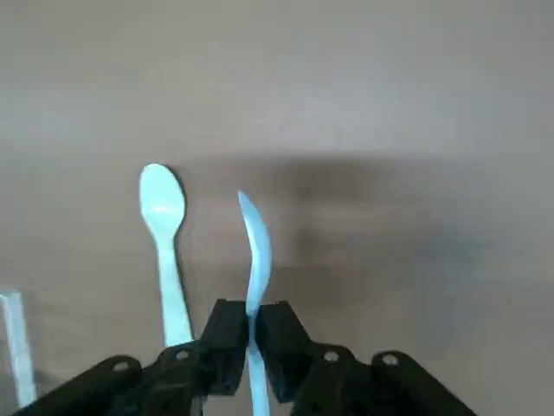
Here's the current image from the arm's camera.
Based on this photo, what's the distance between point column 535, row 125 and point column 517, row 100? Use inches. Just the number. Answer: 0.7
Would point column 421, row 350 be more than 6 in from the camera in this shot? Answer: Yes.
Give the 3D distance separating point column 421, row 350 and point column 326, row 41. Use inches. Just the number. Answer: 8.7
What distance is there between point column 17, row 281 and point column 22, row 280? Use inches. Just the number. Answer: 0.2
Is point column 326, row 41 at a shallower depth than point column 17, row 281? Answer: Yes.
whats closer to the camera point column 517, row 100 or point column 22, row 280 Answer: point column 517, row 100
